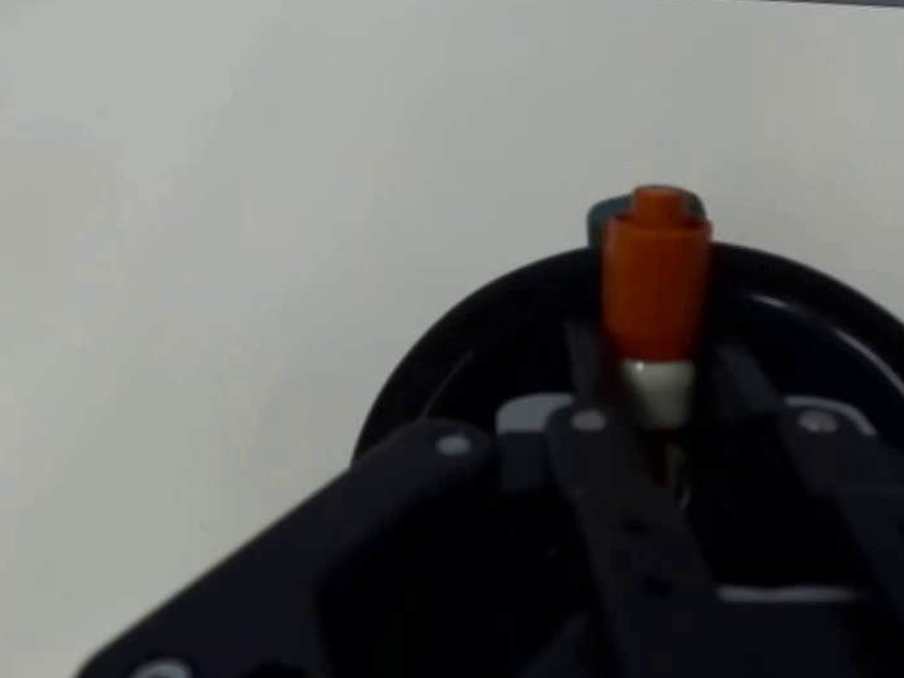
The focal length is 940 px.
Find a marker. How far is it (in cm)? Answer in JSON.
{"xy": [658, 286], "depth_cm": 15.5}
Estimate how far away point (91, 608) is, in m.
0.245
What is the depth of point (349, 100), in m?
0.334
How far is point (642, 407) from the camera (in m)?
0.156
